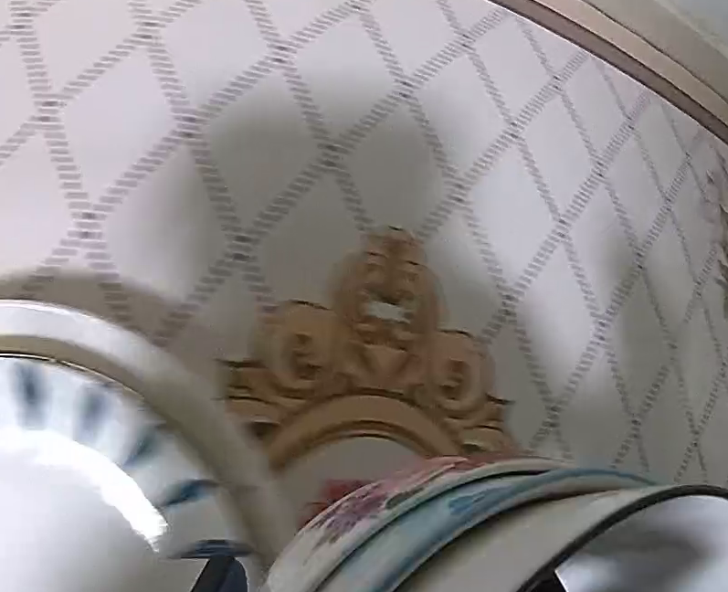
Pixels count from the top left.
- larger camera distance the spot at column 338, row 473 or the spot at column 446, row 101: spot at column 446, row 101
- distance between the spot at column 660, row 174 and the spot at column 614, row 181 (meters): 0.057
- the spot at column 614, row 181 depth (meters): 0.332
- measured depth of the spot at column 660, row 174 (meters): 0.355
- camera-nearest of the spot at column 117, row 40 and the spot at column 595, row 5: spot at column 117, row 40
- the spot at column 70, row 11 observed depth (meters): 0.227
